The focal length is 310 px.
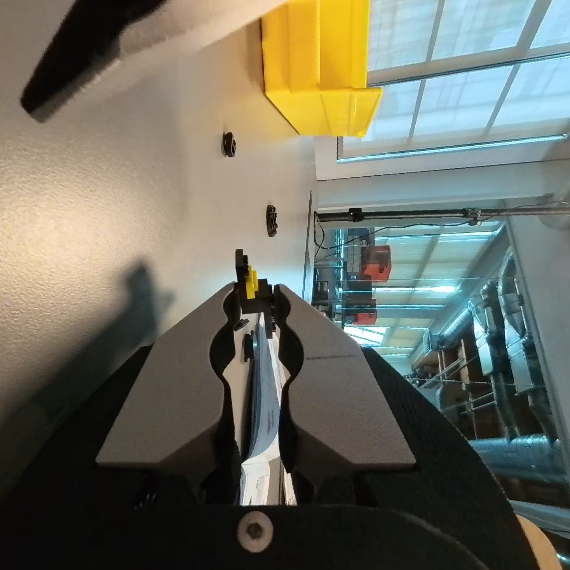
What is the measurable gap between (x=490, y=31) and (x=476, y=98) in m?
0.507

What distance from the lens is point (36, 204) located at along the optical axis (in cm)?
7.5

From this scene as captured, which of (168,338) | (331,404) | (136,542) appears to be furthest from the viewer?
(168,338)

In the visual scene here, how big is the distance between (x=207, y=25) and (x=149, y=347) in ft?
0.266

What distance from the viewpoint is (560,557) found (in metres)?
2.383

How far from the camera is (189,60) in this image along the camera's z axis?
15.8cm

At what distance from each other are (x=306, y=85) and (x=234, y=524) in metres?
0.315

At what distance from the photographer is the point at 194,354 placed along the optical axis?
3.51 inches

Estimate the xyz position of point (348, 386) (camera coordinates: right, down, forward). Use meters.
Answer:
(0.016, 0.027, 0.081)

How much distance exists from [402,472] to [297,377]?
0.106 feet

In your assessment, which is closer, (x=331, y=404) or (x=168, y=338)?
(x=331, y=404)

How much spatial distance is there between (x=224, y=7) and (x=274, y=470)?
0.391 m

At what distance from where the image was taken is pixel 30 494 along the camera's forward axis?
0.168 ft

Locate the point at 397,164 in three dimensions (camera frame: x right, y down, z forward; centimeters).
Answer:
(116.0, -121.9, 354.8)

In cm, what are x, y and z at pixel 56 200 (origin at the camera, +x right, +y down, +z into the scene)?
(-6.1, -2.2, 8.0)

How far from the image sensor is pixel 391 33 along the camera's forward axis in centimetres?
263.7

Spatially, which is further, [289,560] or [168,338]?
[168,338]

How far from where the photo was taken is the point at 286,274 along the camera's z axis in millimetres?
436

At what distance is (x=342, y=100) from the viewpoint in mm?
313

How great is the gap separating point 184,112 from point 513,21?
134.83 inches

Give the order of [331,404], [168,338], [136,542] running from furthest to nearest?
[168,338] > [331,404] > [136,542]

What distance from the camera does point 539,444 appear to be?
3.297 m
